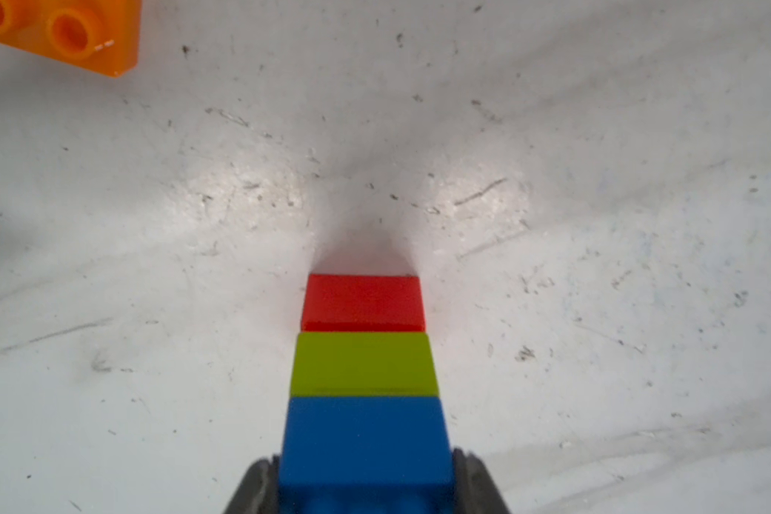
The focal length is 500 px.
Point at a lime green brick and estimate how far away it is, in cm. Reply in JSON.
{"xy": [345, 364], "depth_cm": 10.7}
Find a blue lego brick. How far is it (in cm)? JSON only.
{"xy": [365, 466], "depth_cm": 8.6}
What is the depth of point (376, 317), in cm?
12.3
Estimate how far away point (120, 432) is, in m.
0.17
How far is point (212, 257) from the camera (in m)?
0.14
